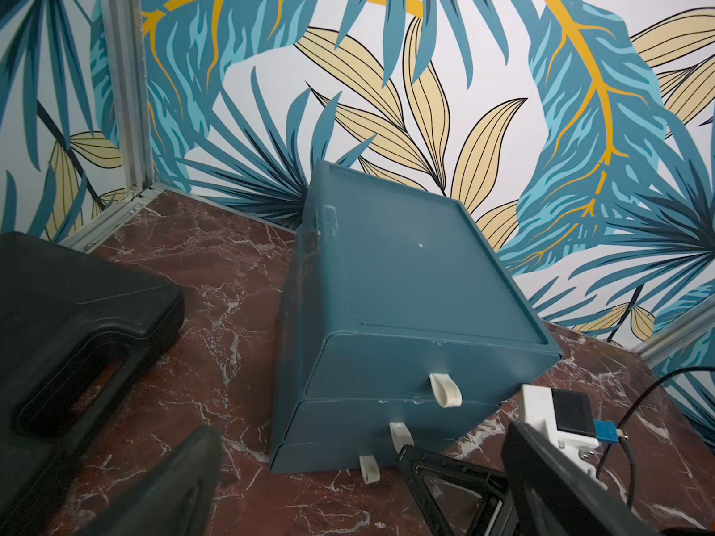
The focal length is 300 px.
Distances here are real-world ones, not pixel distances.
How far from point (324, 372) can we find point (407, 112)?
0.430 metres

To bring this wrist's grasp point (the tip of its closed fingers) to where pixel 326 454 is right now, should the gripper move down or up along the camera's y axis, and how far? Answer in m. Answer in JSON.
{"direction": "down", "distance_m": 0.114}

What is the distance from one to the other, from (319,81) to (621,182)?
1.806 feet

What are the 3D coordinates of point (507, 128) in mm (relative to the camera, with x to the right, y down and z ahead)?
(248, -215, 489)

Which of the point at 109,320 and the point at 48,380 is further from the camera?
the point at 109,320

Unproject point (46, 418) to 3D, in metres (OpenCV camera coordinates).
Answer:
(-0.258, 0.117, 0.253)

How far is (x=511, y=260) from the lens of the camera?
24.98 inches

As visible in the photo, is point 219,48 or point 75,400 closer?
point 75,400

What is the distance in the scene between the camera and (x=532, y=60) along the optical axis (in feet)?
1.426

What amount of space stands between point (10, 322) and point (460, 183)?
0.593 meters

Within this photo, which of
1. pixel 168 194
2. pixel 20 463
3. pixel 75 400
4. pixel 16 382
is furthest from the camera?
pixel 168 194

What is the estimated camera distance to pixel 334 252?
21.6 centimetres

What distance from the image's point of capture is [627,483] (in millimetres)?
449

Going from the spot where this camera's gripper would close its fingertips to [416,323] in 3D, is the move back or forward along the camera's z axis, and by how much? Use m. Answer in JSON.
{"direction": "forward", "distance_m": 0.101}

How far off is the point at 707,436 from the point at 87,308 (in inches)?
42.86

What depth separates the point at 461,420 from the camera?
0.277 metres

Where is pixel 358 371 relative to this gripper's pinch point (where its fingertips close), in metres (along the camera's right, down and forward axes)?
(-0.001, 0.014, 0.103)

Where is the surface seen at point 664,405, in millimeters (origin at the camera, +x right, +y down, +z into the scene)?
(646, 272, 619)

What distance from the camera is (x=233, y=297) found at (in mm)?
436

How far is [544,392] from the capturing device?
0.753 ft

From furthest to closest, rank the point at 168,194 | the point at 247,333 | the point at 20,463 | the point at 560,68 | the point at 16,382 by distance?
the point at 168,194 > the point at 560,68 > the point at 247,333 > the point at 16,382 > the point at 20,463

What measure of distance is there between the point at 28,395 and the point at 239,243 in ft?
1.028

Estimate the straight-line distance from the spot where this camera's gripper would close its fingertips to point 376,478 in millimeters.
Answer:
245

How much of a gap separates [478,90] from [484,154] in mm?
98

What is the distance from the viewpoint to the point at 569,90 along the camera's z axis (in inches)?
17.82

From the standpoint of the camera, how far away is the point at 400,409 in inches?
9.57

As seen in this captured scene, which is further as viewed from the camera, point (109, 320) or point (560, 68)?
point (560, 68)
